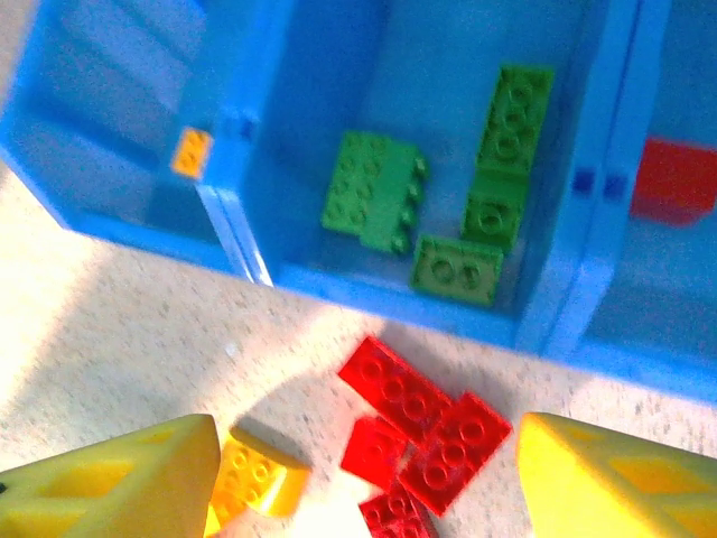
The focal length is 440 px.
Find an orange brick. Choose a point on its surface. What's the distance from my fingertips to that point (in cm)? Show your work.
Where the fingertips would meet: at (366, 436), depth ≈ 9.3 cm
Orange brick: at (193, 150), depth ≈ 31.4 cm
Forward = object depth - fingertip depth = 31.4 - 9.3 = 22.1 cm
Right of the fingertips ≈ -12.1 cm
Down from the fingertips ≈ -12.3 cm
Total distance = √(forward² + right² + down²) = √(22.1² + (-12.1)² + (-12.3)²) = 28.0 cm
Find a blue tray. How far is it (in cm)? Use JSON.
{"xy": [234, 214], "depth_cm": 20.3}
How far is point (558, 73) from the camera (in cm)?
27.1
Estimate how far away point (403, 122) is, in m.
0.29
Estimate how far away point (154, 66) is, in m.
0.31
